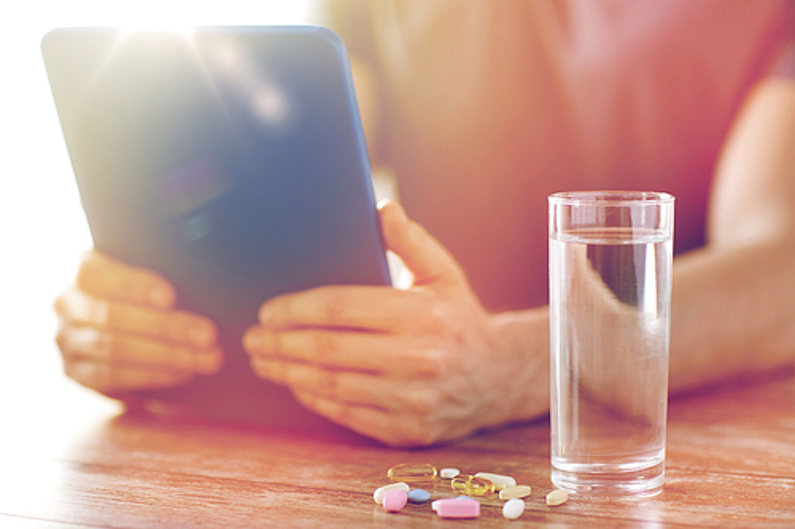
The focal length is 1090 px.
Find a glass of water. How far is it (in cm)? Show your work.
Pixel: (609, 340)
Opposite edges: (609, 191), (609, 493)
Apparent size = 493 - 191 = 302 px
Real size ~ 14.0 cm
Distance = focal length * real size / apparent size = 1090 * 14.0 / 302 = 50.5 cm
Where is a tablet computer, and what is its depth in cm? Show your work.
Pixel: (223, 177)
Opposite edges: (150, 30), (312, 421)
Apparent size = sqrt((312 - 150)**2 + (421 - 30)**2) = 423 px
Real size ~ 22.7 cm
Distance = focal length * real size / apparent size = 1090 * 22.7 / 423 = 58.5 cm
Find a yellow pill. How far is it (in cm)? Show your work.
Pixel: (412, 472)
Opposite edges: (387, 472), (436, 472)
Apparent size = 436 - 387 = 49 px
Real size ~ 2.4 cm
Distance = focal length * real size / apparent size = 1090 * 2.4 / 49 = 53.4 cm
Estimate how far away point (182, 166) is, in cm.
59.8
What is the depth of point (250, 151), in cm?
56.7
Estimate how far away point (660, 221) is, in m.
0.51
